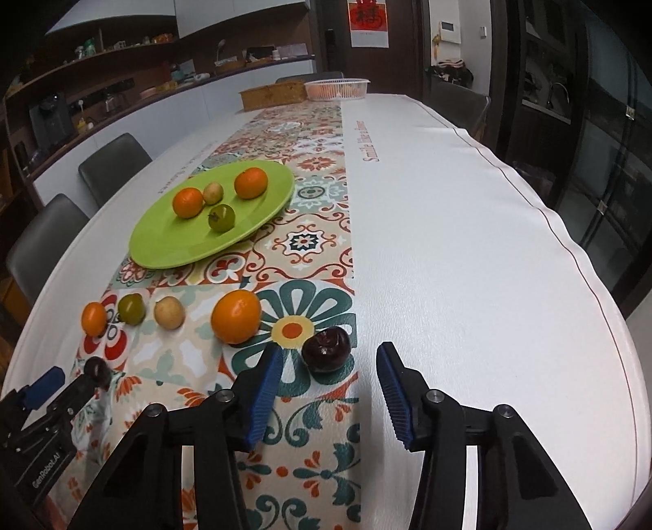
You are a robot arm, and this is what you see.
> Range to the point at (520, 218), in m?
Roughly 0.236m
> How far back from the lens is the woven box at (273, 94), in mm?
Roughly 784mm
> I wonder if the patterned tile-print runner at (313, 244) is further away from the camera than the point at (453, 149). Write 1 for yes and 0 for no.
0
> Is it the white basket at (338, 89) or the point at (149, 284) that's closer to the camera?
The point at (149, 284)
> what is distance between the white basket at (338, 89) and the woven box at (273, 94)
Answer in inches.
Roughly 10.3in
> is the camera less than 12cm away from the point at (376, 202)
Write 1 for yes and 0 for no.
0
